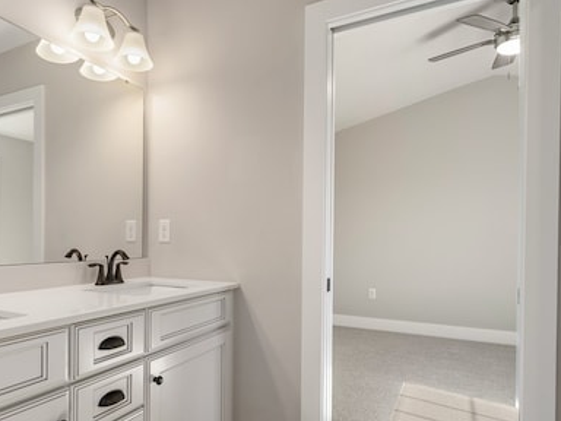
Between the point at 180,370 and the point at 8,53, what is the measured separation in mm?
1405

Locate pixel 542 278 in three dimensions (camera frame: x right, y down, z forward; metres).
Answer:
(0.86, 0.24, 1.46)

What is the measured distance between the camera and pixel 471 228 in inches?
184

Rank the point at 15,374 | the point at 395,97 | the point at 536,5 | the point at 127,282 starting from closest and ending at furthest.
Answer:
the point at 15,374, the point at 536,5, the point at 127,282, the point at 395,97

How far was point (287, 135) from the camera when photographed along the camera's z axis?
186cm

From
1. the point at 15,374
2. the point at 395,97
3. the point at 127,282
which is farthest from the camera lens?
the point at 395,97

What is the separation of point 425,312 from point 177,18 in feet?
13.3

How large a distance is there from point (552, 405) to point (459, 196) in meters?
3.57

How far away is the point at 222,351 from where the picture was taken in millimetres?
1788

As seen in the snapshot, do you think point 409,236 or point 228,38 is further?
point 409,236

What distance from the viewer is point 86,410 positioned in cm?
105

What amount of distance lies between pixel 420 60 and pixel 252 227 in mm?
2761

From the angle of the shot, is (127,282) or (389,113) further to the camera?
(389,113)

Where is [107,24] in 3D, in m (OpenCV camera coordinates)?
(-0.82, -0.87, 1.84)

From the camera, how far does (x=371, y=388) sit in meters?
2.99

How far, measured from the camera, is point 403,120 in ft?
16.5

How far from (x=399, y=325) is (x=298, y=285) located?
137 inches

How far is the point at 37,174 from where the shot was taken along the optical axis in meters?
1.62

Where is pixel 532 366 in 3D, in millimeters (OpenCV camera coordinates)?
(838, 534, 1450)

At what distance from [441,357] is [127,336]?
135 inches

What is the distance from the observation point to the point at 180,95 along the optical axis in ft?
6.87

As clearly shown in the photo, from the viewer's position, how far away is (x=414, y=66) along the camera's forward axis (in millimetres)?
3959

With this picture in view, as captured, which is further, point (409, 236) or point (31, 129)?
point (409, 236)
